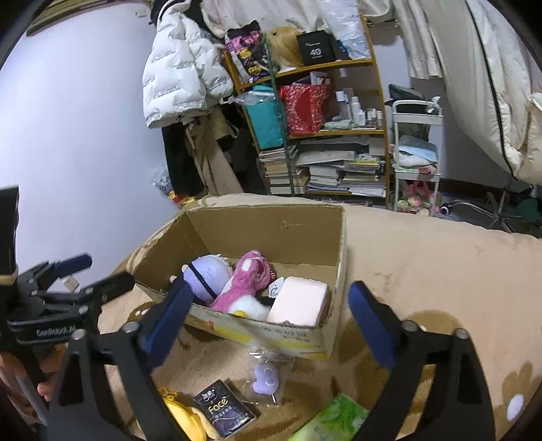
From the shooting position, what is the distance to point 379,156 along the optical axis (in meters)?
0.877

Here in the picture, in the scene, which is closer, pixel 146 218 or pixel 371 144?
pixel 371 144

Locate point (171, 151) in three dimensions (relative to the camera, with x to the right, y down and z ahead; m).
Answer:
(-0.547, -0.405, 1.012)

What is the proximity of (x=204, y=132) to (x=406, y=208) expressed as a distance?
3.608 ft

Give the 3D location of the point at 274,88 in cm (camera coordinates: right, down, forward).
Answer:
(1.8, -62.0, 80.3)

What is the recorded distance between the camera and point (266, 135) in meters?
0.979

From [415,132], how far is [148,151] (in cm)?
148.6

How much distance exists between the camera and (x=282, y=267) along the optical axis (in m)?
0.317

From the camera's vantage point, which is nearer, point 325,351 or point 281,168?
point 325,351

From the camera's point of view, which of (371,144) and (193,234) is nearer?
(193,234)

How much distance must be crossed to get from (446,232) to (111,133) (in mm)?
1490

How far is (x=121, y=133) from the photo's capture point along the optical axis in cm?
92.4

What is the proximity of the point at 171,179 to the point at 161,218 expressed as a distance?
1.017 ft

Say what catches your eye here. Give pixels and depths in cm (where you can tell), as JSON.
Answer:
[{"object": "pink plush", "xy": [246, 282], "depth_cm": 25.4}, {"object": "white cart", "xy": [417, 153], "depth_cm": 63.6}, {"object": "yellow plush", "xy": [183, 419]}, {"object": "open cardboard box", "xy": [271, 224], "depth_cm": 27.7}, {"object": "lavender-haired plush doll", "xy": [207, 275], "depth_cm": 27.6}, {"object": "white fluffy plush", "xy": [247, 307], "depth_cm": 22.2}]

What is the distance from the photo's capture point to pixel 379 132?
750mm

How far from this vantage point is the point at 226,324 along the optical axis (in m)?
0.182

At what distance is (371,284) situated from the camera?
25.5 cm

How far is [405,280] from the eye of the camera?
0.238 m
